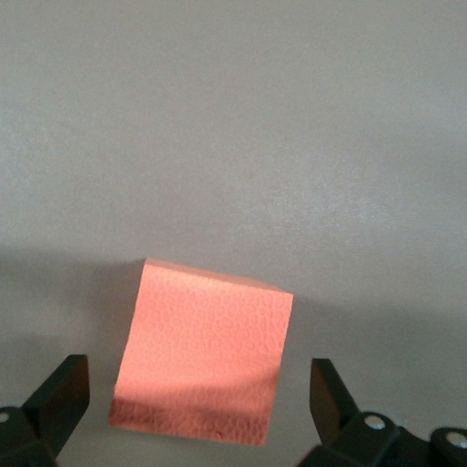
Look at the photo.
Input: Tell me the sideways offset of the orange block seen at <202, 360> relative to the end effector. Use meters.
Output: 0.003 metres to the right.
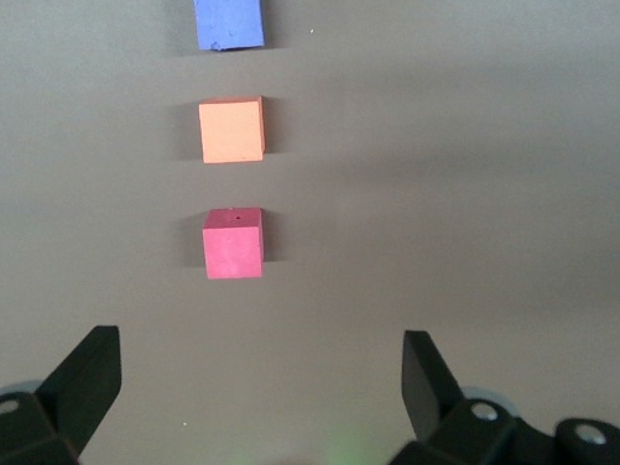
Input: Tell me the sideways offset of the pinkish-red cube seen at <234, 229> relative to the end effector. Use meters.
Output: 0.051 metres to the left.
